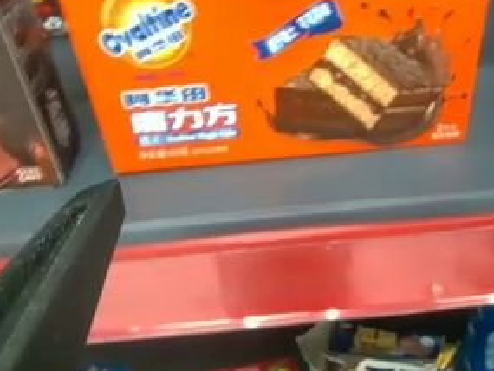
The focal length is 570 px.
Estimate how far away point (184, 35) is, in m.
0.235
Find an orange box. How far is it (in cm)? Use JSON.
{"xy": [276, 37], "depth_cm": 23.8}
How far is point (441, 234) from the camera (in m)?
0.235
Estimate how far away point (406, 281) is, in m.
0.246
